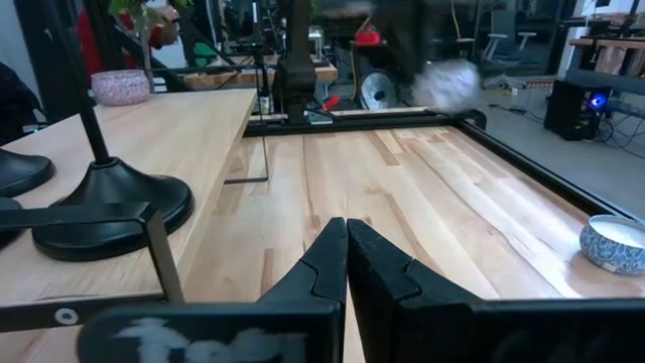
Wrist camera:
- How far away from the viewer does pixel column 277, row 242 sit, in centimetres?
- 38.4 cm
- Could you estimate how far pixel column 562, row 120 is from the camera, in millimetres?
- 3058 mm
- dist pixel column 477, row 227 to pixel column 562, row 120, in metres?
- 3.447 m
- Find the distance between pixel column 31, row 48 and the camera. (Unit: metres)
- 3.021 m
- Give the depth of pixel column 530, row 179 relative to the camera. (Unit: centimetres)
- 50.0 cm
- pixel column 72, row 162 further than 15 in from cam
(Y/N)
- N
